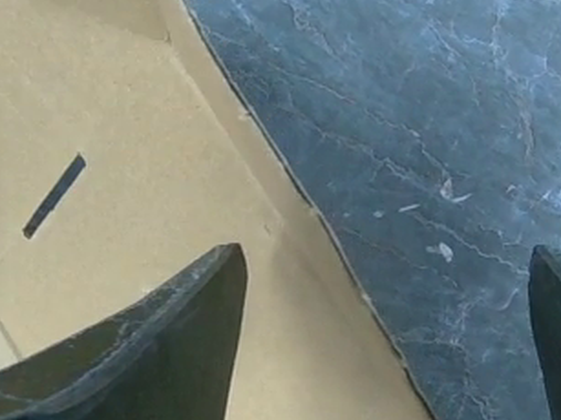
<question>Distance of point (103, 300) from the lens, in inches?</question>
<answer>around 9.3 inches</answer>
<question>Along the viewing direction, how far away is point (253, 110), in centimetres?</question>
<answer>around 29.9 centimetres</answer>
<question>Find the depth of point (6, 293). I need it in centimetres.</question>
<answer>around 28.5 centimetres</answer>
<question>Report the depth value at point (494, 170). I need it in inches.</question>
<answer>around 11.3 inches</answer>
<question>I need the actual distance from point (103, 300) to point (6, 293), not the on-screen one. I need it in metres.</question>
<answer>around 0.068 metres</answer>
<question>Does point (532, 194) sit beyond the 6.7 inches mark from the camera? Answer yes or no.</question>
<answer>yes</answer>
